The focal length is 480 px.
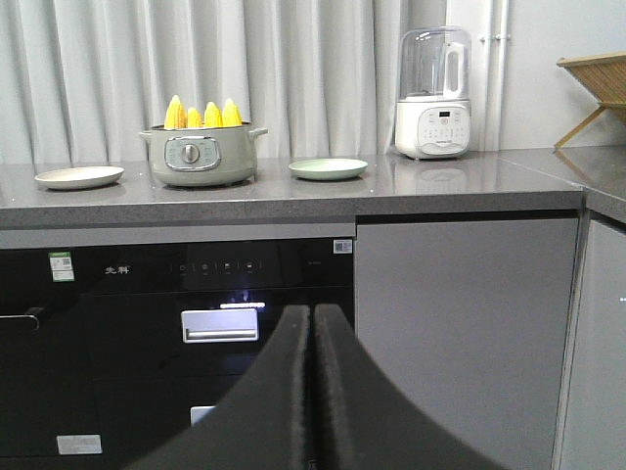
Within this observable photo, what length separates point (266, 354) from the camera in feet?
0.296

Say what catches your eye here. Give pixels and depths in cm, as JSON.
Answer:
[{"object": "white blender", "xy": [432, 93], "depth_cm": 143.2}]

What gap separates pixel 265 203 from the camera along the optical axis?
984 millimetres

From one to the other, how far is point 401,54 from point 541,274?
2.597ft

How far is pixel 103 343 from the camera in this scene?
42.33 inches

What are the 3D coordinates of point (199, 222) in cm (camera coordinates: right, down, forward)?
(-23.6, 0.5, 100.3)

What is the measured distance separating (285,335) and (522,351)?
1.130m

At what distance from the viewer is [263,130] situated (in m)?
1.152

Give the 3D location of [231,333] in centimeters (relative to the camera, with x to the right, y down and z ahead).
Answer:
(-18.2, 25.0, 107.5)

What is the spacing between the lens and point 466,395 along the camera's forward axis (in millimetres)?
1122

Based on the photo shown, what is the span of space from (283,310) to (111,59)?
3.294ft

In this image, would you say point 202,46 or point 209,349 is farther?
point 202,46

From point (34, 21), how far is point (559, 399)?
5.823ft

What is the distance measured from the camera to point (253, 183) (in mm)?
1160

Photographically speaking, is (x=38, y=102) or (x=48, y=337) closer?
(x=48, y=337)

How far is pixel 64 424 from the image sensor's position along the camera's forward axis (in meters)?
1.128

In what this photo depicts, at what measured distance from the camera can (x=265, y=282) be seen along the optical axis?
3.422 feet
